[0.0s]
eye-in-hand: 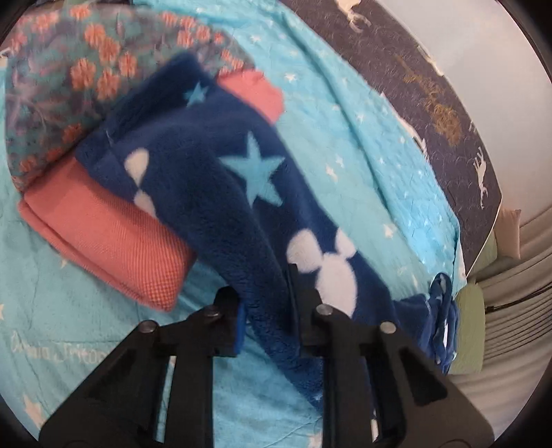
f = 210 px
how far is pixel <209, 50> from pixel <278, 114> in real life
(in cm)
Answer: 11.6
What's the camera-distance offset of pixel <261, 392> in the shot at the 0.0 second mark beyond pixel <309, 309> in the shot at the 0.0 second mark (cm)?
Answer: 3.0
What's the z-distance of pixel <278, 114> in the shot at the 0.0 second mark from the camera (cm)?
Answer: 24.2
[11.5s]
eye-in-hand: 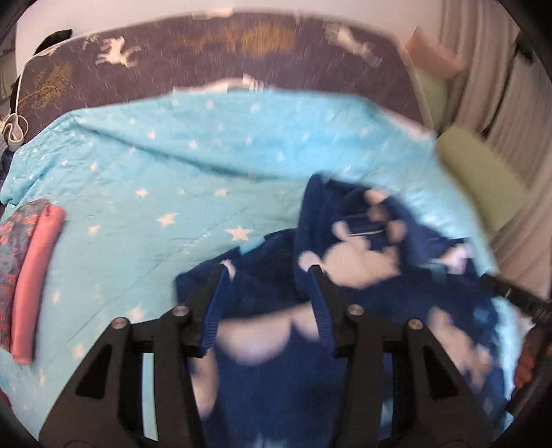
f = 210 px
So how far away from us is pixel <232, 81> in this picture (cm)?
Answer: 51.5
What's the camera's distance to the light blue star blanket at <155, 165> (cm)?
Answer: 39.2
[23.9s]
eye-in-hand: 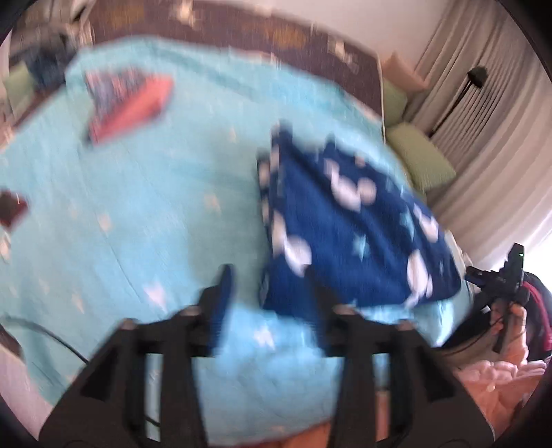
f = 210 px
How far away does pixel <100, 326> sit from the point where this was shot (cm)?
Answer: 14.1
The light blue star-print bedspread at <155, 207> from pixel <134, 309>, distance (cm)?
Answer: 13.2
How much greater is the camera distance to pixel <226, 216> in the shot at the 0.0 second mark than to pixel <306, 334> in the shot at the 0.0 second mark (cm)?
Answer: 3.2
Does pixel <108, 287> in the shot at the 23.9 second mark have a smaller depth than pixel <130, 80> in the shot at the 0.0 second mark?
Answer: Nope
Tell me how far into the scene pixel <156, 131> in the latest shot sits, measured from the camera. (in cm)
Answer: 34.3
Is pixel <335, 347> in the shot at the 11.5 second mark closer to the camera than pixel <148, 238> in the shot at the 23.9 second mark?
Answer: Yep
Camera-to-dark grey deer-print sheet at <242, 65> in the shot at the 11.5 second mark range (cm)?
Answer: 54.0
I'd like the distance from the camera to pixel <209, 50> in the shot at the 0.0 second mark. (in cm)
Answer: 16.9
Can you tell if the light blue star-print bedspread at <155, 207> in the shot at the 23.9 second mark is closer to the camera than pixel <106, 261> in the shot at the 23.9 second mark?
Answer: Nope
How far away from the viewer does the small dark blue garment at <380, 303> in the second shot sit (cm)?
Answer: 15.3
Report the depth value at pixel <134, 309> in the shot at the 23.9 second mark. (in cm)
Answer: 16.7
